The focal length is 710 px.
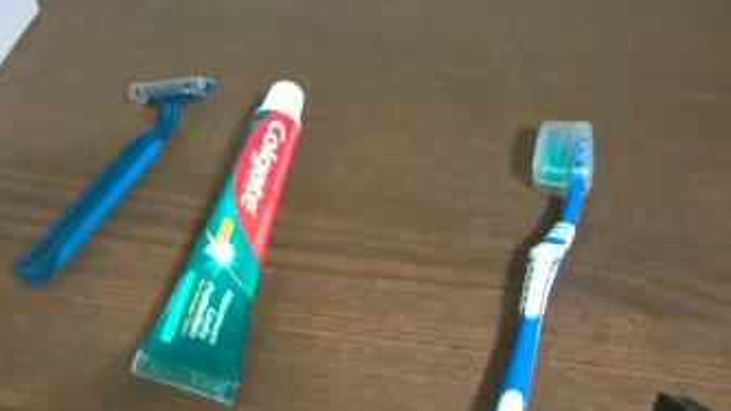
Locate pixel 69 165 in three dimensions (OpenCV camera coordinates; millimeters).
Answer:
(-127, -17, 292)

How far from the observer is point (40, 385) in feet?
0.747

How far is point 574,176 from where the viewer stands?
0.313 metres

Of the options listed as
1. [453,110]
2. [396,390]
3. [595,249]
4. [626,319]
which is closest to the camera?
[396,390]

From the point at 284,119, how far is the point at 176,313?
0.328 ft

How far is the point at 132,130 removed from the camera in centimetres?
31.1

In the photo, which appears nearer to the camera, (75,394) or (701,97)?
(75,394)

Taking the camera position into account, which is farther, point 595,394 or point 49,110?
point 49,110

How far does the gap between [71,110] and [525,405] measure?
0.744 feet

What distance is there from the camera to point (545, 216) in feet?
1.020

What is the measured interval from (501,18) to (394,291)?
7.90 inches

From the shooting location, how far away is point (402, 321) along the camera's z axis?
0.266m

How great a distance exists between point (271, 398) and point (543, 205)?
0.146 m

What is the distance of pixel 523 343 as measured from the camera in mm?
259

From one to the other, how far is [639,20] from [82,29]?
0.309 m

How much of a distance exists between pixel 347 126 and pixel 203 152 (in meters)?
0.068

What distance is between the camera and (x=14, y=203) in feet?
0.899

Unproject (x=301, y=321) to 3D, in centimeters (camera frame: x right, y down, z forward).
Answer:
(-2.4, 4.2, 26.0)

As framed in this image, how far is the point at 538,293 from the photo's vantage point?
0.273 meters

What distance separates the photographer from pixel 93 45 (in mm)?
346

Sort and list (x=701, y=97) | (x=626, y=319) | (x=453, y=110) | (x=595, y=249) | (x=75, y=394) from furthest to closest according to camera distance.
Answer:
(x=701, y=97), (x=453, y=110), (x=595, y=249), (x=626, y=319), (x=75, y=394)

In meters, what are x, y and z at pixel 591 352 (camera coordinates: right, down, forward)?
(0.080, 0.052, 0.269)

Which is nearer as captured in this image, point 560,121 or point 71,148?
point 71,148
